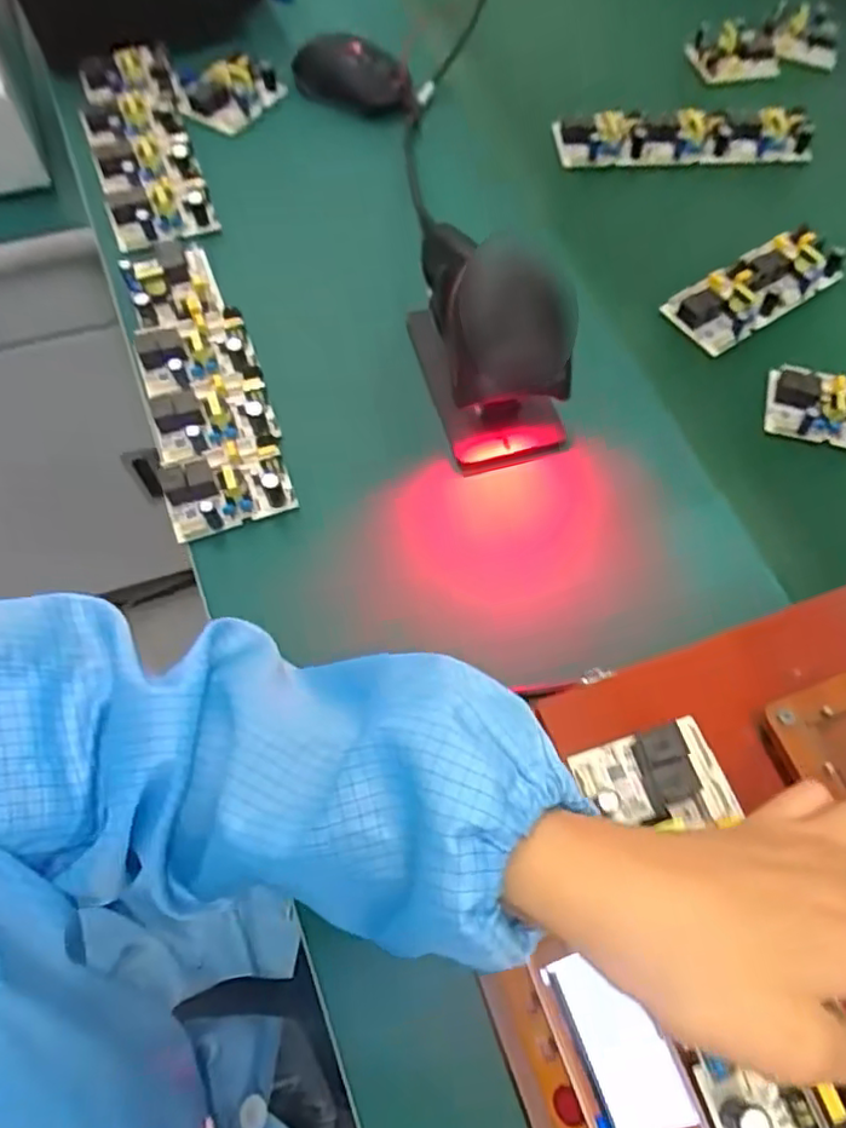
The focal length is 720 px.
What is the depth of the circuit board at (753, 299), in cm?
58.9
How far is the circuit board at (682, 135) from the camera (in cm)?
66.9
